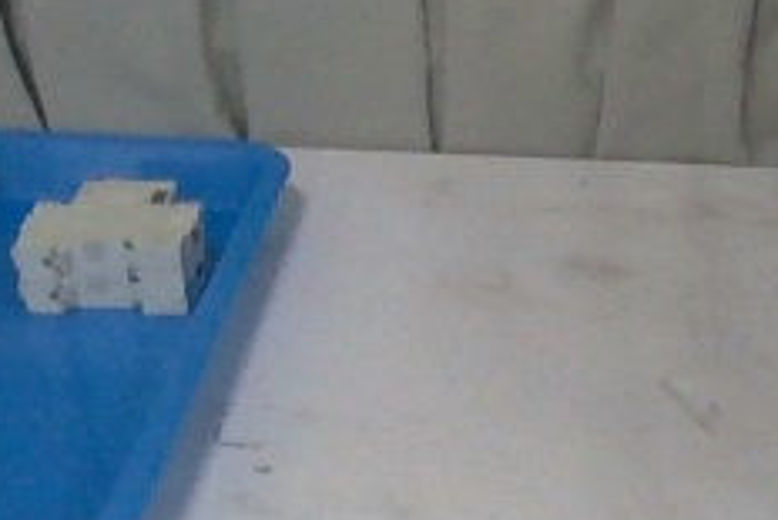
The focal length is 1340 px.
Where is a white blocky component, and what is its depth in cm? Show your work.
Location: (125, 243)
Opposite edges: (15, 243), (206, 248)
Span in the image = √((206 − 15)² + (248 − 243)²) = 191 px
Actual span ≈ 8.1 cm
Distance from the camera = focal length × actual span / span in the image = 1340 × 8.1 / 191 = 56.8 cm
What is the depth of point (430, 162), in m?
0.748
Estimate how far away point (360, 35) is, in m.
0.719
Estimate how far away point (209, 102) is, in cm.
73.8
